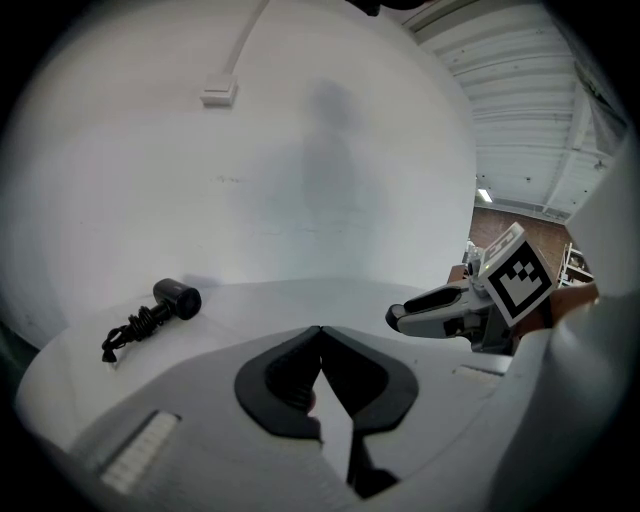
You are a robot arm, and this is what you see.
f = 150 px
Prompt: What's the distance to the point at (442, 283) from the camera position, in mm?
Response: 1073

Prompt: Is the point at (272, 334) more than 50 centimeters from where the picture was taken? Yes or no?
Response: no

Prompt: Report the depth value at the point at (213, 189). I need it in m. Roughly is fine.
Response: 0.34

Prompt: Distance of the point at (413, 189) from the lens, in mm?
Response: 629

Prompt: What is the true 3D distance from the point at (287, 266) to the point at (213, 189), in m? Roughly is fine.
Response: 0.32

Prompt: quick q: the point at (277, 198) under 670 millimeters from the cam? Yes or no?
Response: yes

